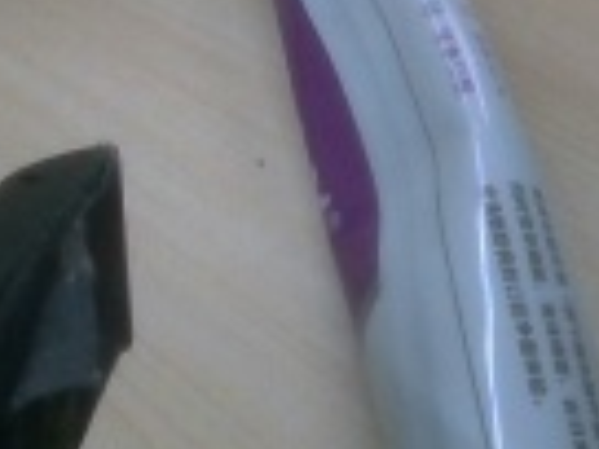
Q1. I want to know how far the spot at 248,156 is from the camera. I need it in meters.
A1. roughly 0.179 metres

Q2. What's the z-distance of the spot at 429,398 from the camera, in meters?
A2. roughly 0.121 metres

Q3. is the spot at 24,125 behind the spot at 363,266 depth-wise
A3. yes

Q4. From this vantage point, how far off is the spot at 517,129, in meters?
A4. roughly 0.136 metres

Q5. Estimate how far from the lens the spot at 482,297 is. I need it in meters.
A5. roughly 0.123 metres

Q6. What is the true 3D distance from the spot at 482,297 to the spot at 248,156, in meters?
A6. roughly 0.068 metres

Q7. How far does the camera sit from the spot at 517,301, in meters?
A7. roughly 0.121 metres

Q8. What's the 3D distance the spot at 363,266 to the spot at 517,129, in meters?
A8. roughly 0.030 metres

